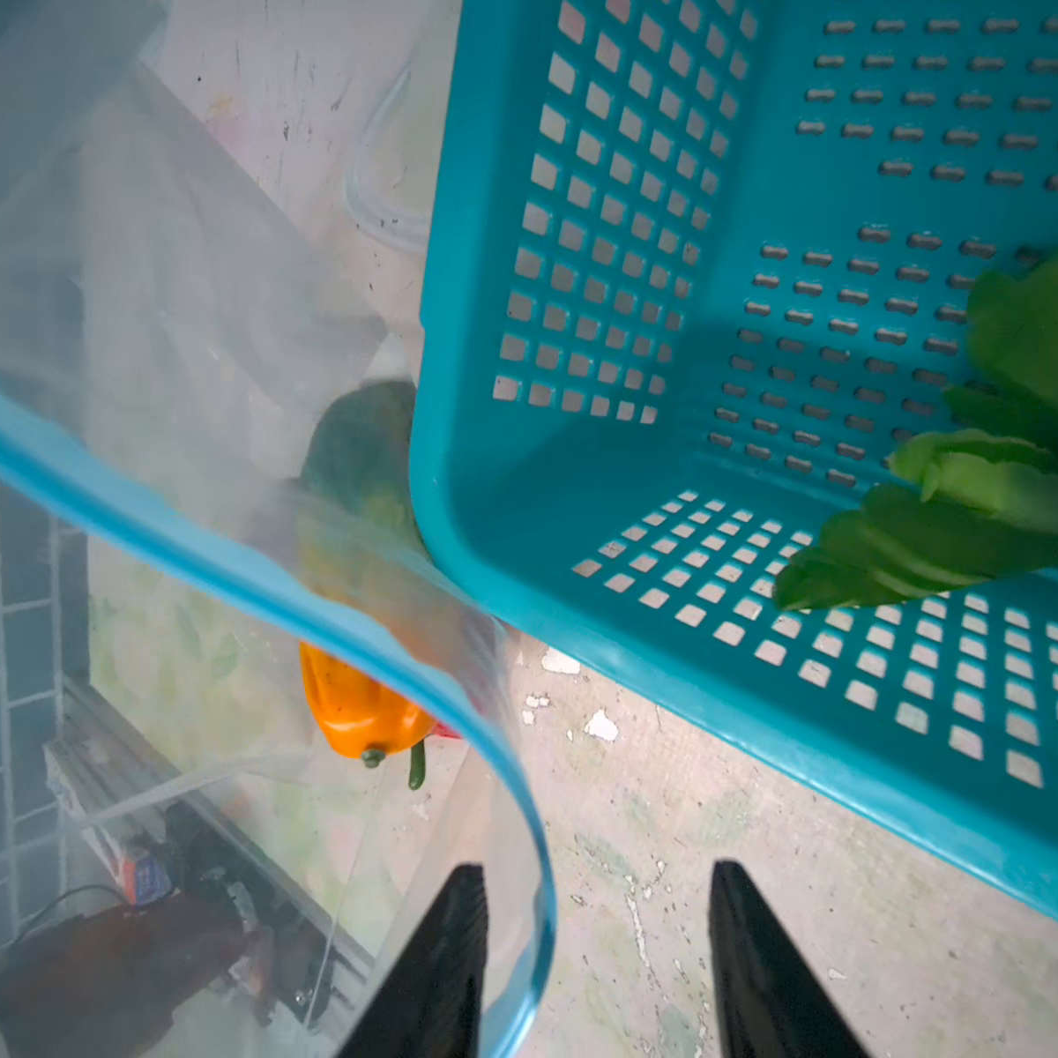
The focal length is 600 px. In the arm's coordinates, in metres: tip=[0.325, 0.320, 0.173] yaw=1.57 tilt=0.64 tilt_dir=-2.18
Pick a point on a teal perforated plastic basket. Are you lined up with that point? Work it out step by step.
Teal perforated plastic basket: pixel (734, 185)
Spot straight below the gripper: (795, 649)
Gap right in the image ≈ -0.024 m
Gap up in the image ≈ 0.157 m
Image right, in the arm's axes = (cos(yaw), sin(yaw)) = (cos(1.57), sin(1.57)) = (0.001, 1.000)
Image up, in the arm's axes = (-sin(yaw), cos(yaw)) = (-1.000, 0.001)
Move = gap right × image right + gap up × image up = -0.024 × (0.001, 1.000) + 0.157 × (-1.000, 0.001) = (-0.157, -0.024) m
Target = tip + move = (0.325, 0.320) + (-0.157, -0.024) = (0.168, 0.296) m
Length of the move = √((-0.157)² + (-0.024)²) = 0.159 m
Lined up (within 0.02 m)? 0.159 ≥ 0.02, so no
